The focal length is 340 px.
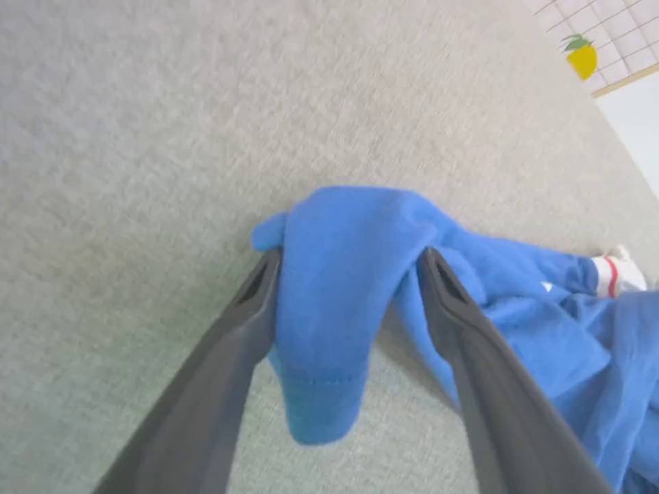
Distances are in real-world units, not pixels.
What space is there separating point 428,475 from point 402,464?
0.018 meters

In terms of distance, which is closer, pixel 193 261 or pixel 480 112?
pixel 193 261

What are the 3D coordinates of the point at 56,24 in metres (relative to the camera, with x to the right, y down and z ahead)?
(-0.099, -0.080, 0.114)

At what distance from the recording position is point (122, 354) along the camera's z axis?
119 mm

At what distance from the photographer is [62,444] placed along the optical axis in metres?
0.111

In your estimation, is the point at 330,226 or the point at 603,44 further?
the point at 603,44

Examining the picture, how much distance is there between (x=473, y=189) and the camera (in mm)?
196

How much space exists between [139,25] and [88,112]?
0.138 ft

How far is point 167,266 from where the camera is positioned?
12.5 centimetres

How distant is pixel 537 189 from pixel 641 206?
0.693 feet

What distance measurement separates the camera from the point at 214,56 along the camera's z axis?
137 millimetres

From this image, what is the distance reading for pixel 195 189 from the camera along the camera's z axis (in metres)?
0.130

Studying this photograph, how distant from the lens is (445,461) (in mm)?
171

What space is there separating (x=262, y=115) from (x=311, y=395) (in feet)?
0.370

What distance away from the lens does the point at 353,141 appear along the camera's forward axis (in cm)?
16.2

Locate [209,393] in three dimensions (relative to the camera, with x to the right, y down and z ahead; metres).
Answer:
(-0.022, 0.027, 0.063)

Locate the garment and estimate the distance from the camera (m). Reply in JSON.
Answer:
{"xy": [517, 323], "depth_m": 0.160}
